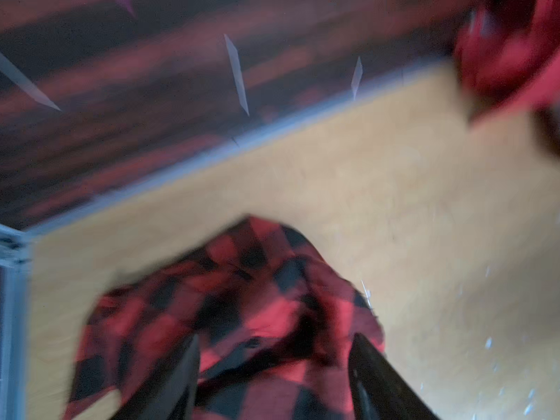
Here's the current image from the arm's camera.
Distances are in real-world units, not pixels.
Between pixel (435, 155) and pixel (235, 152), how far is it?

34.3 cm

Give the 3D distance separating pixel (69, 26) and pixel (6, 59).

6.5 cm

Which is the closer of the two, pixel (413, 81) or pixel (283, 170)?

pixel (283, 170)

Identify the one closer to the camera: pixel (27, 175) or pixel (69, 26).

pixel (69, 26)

